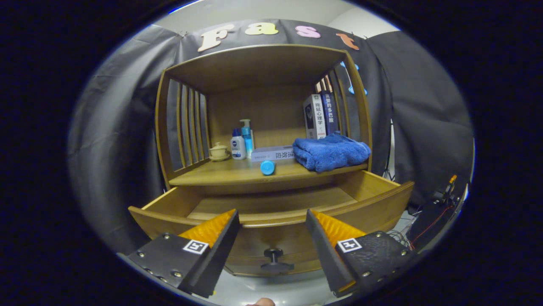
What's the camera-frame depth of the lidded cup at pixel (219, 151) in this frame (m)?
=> 0.539
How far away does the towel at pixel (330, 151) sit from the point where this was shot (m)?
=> 0.281
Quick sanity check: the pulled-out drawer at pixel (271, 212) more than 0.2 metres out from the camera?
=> Yes.
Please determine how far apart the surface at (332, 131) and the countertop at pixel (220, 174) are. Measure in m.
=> 0.393
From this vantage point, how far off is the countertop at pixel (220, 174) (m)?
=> 0.352
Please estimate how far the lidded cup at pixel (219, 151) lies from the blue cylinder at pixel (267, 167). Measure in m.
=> 0.319
